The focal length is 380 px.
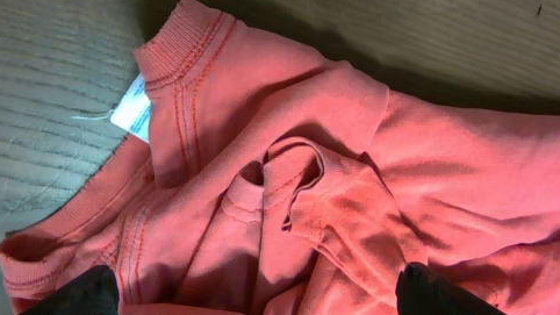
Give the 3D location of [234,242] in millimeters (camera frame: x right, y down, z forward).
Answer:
(-21, 39, 173)

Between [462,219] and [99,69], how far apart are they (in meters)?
0.197

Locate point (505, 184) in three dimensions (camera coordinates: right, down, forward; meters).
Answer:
(0.119, 0.014, 0.205)

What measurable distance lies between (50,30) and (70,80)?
0.070 ft

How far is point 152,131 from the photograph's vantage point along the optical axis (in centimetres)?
15.7

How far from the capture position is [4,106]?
0.155 meters

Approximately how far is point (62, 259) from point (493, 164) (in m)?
0.219

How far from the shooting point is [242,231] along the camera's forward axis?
0.562 ft

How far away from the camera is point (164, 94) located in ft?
0.488

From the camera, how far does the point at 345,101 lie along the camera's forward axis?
164 millimetres

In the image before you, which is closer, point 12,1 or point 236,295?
point 12,1

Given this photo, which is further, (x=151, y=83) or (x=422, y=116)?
(x=422, y=116)

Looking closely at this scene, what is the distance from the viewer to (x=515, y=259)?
229 millimetres

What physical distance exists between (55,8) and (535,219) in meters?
0.267

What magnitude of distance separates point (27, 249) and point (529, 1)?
28.4 centimetres

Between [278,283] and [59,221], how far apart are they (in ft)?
0.359

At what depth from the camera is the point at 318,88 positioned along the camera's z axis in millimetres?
159

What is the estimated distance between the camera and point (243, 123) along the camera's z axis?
0.163 meters

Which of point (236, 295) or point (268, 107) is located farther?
point (236, 295)

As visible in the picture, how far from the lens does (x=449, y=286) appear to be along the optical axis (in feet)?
0.259

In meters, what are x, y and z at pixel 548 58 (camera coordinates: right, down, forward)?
(0.151, -0.056, 0.218)
